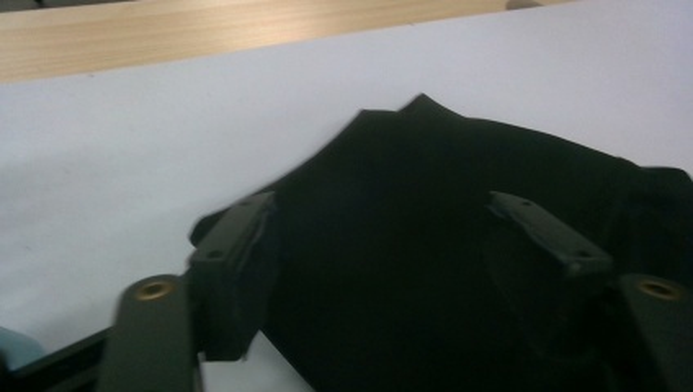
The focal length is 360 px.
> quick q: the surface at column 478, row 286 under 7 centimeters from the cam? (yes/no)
No
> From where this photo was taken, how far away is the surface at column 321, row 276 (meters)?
0.133 meters
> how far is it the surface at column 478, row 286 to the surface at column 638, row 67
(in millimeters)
241 millimeters
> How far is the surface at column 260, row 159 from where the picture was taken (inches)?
6.8 inches
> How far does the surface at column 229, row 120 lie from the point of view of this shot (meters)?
0.183 meters
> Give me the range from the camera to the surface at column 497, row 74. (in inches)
9.1 inches
